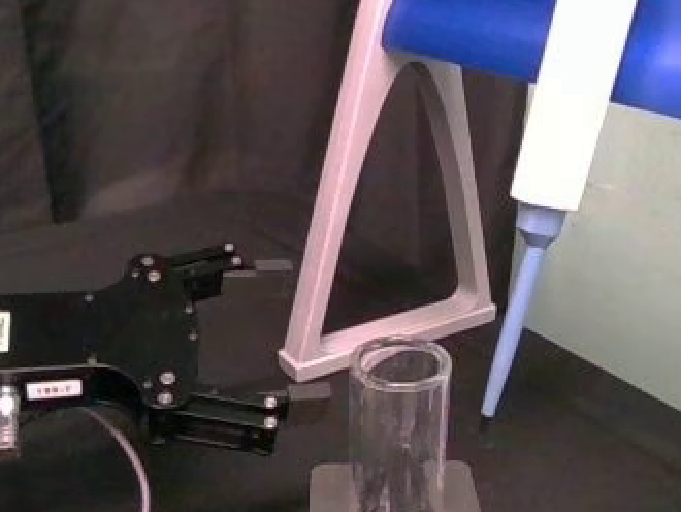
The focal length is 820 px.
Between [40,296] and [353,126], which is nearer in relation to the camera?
[40,296]

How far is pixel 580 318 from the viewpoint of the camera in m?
0.943

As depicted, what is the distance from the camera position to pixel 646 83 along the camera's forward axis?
32.0cm

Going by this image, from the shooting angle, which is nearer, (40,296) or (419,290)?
(40,296)

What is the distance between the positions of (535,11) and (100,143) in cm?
51.0

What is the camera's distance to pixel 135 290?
359 millimetres

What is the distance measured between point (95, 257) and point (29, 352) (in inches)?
15.33

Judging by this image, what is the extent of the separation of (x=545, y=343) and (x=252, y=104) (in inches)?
15.96

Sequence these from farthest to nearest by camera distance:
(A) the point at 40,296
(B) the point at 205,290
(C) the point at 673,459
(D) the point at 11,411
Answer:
(C) the point at 673,459 > (B) the point at 205,290 > (A) the point at 40,296 > (D) the point at 11,411

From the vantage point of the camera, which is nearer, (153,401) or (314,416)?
(153,401)

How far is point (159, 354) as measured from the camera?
1.101ft

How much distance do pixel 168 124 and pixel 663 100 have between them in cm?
56.8

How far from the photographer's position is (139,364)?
0.330m

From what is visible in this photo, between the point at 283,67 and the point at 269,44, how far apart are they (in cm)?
2.9

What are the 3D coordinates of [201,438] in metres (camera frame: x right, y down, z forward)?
(-0.058, 0.076, 0.338)

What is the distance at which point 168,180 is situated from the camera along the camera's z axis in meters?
0.822

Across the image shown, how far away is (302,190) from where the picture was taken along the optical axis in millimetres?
891

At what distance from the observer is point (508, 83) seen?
86.9 centimetres

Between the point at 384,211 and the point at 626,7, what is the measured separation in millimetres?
635

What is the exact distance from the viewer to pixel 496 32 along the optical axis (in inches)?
15.39

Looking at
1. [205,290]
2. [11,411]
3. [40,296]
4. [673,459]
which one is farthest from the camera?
[673,459]

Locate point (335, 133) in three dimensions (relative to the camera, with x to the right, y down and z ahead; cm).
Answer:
(-0.3, -7.5, 49.2)

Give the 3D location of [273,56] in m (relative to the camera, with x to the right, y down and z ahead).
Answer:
(-0.067, -0.200, 0.809)
